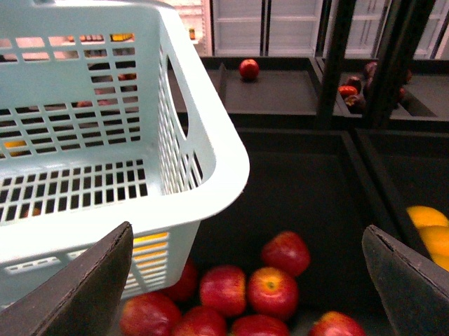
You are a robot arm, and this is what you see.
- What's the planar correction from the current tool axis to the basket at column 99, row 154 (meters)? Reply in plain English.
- The sideways and vertical offset from the gripper's axis to the basket at column 99, row 154 is 0.178 m to the left and 0.098 m down.
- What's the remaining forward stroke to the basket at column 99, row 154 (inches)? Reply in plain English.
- Only counting the approach direction, the basket at column 99, row 154 is forward of the fingertip plane by 10.2 in.
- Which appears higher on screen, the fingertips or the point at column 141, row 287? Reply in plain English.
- The fingertips are higher in the photo.
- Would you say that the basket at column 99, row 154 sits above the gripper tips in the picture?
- Yes.
